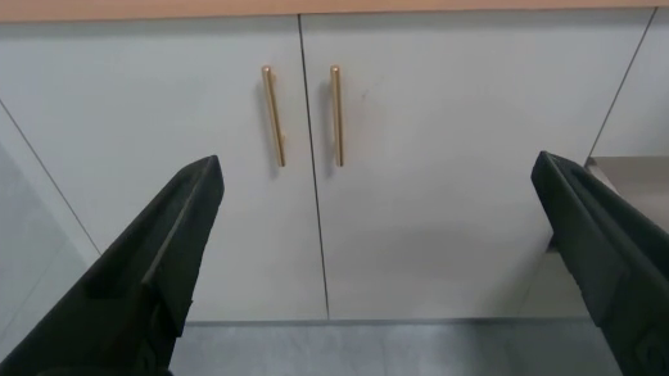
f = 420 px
**Question:** how far is it the spot at pixel (515, 149) to the spot at pixel (221, 39)
(Unit: m)
**Answer:** 0.35 metres

**Question:** which one is more distant the spot at pixel (326, 217) or the spot at pixel (221, 39)
**Answer:** the spot at pixel (326, 217)

**Question:** between the spot at pixel (200, 14) and the spot at pixel (515, 149) which is further from camera
**Answer:** the spot at pixel (515, 149)

**Question:** What's the z-distance of the spot at pixel (26, 105) from the camera (m)?
**Answer:** 0.48 metres

**Question:** How much distance separates the camera from the spot at pixel (441, 60) (m)?
**Answer:** 0.42 metres

